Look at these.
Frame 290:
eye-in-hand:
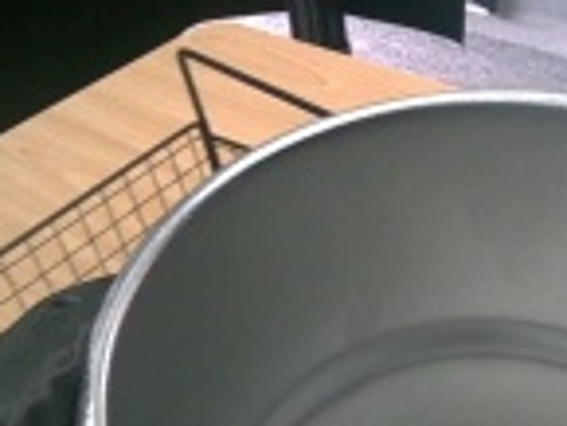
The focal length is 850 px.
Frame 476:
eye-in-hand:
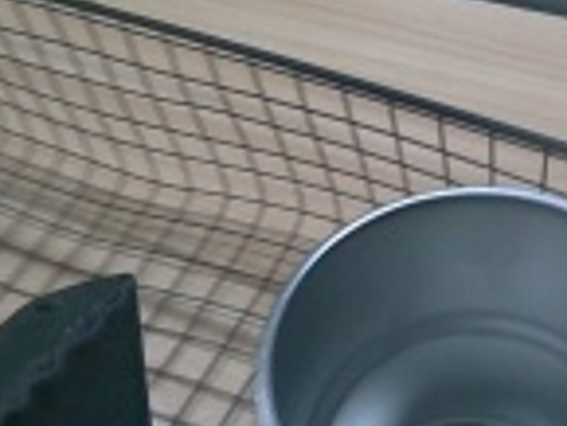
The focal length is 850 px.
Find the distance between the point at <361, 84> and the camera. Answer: Roughly 0.21 m.
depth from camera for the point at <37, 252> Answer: Somewhere near 0.29 m.
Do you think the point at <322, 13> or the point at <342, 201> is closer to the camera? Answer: The closer one is the point at <342, 201>.
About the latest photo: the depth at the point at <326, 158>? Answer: Estimated at 0.30 m.
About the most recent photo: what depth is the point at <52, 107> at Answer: It's 0.34 m away.
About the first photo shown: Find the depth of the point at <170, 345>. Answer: The camera is 0.09 m from the point at <170, 345>.
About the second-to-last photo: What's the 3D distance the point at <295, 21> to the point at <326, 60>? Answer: roughly 1.09 m
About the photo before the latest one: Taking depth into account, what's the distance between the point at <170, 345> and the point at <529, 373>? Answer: Estimated: 0.05 m.
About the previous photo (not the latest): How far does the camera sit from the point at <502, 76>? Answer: Close to 1.94 m.
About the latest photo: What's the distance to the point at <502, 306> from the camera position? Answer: About 0.19 m.
